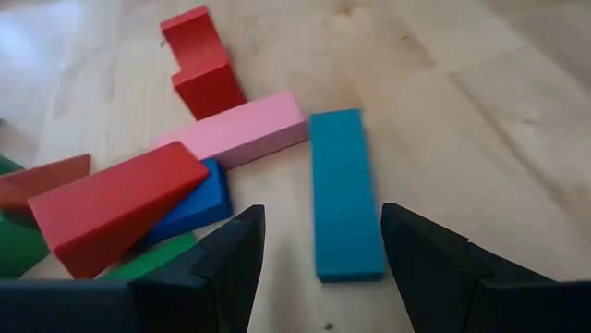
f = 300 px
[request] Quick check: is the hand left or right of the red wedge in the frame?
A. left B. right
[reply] B
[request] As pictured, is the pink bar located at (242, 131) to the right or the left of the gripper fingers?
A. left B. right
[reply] A
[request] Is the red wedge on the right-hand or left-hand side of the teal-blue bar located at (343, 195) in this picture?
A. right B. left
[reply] B
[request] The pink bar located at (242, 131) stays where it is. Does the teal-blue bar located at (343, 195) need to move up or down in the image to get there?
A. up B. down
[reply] A
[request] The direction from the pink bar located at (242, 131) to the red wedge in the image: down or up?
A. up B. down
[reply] B
